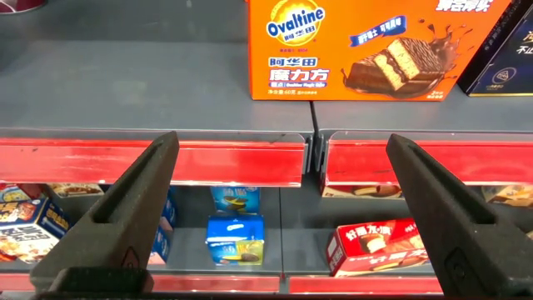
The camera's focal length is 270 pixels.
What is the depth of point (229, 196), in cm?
56.3
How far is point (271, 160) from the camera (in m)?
0.230
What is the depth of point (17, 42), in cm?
30.9
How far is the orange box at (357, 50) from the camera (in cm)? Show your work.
Real size ≈ 17.8 cm
Endpoints: (249, 50), (475, 50)
Size in the image = 475 − 249 = 226 px
Distance from the camera = focal length × real size / size in the image = 270 × 17.8 / 226 = 21.3 cm
